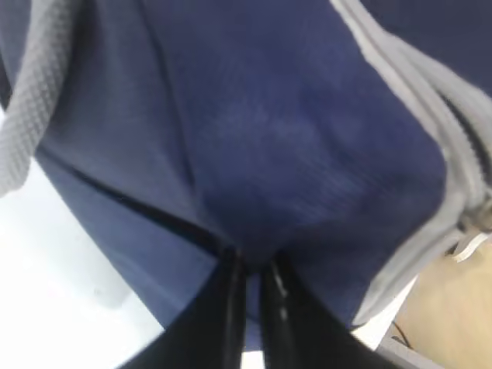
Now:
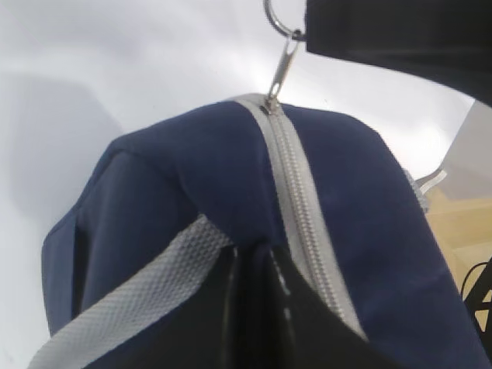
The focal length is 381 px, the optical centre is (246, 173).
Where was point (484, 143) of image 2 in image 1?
out of view
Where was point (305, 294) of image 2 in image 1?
on the gripper
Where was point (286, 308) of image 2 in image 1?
on the gripper
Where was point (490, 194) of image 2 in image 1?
out of view
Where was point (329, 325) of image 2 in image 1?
on the gripper
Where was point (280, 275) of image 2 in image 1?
on the gripper
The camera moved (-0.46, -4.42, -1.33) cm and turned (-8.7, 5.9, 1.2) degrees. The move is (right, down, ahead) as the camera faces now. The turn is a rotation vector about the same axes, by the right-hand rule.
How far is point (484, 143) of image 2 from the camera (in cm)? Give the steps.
In image 1: out of view, so can't triangulate
Depth by eye ~ 103.8 cm
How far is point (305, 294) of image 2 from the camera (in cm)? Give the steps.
In image 1: it moves with the camera, so can't triangulate
Depth by eye ~ 8.8 cm
